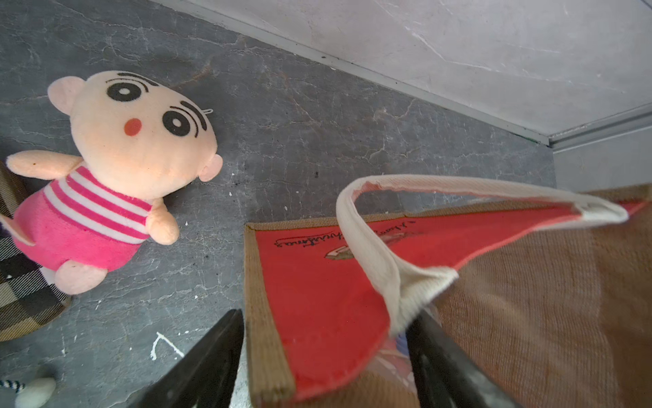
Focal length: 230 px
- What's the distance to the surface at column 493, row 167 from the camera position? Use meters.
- Roughly 0.469 meters.
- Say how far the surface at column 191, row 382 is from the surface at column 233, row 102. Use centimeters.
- Roughly 30.8 centimeters.
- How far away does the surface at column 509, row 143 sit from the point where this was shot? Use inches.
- Roughly 19.6 inches.
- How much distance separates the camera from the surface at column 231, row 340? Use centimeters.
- Roughly 8.2 centimeters.
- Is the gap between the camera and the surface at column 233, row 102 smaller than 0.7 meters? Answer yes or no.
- Yes.
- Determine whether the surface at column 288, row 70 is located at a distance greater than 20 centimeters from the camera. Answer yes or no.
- Yes.
